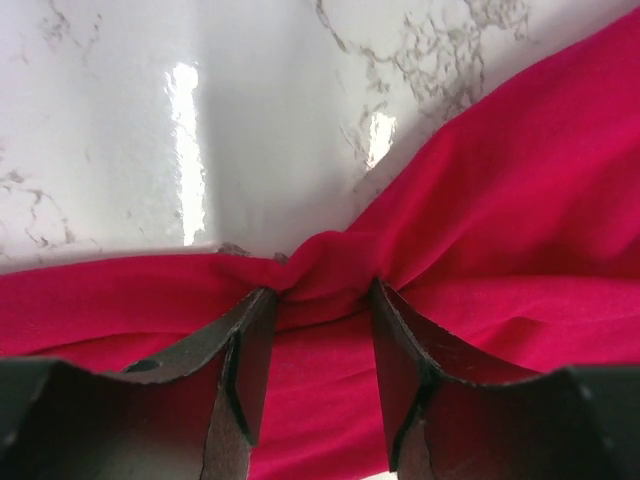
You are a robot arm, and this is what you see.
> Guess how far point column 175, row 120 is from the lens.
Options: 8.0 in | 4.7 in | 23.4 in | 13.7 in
4.7 in
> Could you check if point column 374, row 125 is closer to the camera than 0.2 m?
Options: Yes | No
Yes
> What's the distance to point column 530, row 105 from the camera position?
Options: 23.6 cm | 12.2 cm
12.2 cm
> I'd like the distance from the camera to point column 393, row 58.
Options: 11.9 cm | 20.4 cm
11.9 cm
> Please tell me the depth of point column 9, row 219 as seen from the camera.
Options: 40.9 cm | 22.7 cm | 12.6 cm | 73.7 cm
12.6 cm
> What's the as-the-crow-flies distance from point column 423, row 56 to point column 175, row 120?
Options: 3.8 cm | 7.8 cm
7.8 cm
